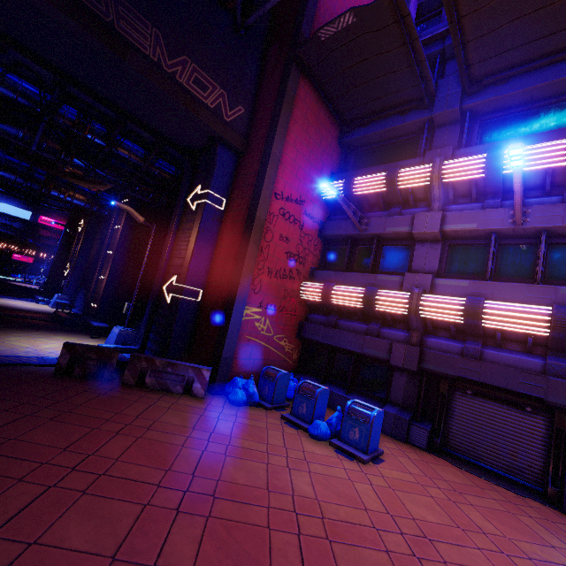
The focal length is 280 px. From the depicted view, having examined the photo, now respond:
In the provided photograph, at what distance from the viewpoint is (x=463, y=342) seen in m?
8.86

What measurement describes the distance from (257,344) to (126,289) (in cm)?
995

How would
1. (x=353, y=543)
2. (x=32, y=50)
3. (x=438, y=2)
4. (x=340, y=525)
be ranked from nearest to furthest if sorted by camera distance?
(x=353, y=543) → (x=340, y=525) → (x=32, y=50) → (x=438, y=2)

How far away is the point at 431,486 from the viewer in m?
6.39

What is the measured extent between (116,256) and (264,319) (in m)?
11.2

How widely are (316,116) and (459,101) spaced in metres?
5.37

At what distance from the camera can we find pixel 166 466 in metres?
4.96

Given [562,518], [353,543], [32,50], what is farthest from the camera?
[32,50]

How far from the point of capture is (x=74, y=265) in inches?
879

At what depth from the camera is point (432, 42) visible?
11648 mm

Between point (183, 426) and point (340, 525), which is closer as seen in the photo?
point (340, 525)

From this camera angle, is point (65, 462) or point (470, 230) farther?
point (470, 230)

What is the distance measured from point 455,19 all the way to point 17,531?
14025 mm

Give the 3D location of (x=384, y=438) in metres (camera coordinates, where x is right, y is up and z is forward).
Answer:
(3.18, -4.87, 8.88)

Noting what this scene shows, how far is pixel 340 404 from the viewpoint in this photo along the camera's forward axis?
1057 centimetres

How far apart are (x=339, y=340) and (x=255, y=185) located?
22.2ft

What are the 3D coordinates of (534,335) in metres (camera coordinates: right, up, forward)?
(6.61, -1.38, 7.44)

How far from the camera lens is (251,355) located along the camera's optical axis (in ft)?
34.8

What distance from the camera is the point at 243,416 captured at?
8.09m

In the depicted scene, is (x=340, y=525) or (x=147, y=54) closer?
(x=340, y=525)

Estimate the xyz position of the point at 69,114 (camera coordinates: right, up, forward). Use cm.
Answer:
(-800, 631, 1060)

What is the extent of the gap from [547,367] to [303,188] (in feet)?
32.2

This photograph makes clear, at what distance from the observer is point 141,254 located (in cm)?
1606
